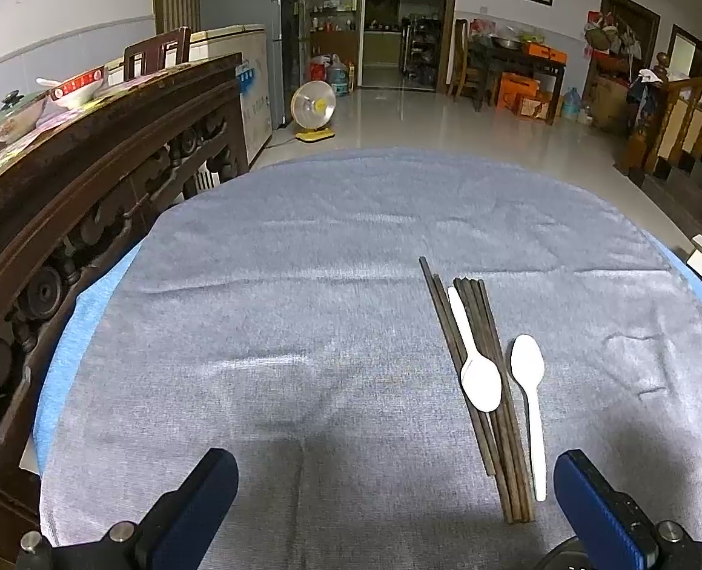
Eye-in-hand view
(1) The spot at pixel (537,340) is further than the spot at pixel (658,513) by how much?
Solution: 0.120 meters
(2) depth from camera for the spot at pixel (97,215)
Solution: 0.398 meters
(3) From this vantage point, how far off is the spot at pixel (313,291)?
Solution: 0.308 meters
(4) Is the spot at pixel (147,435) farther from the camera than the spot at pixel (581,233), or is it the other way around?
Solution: The spot at pixel (581,233)
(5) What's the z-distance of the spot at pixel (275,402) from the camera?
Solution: 0.227 meters
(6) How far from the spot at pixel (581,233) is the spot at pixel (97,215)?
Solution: 0.607 meters
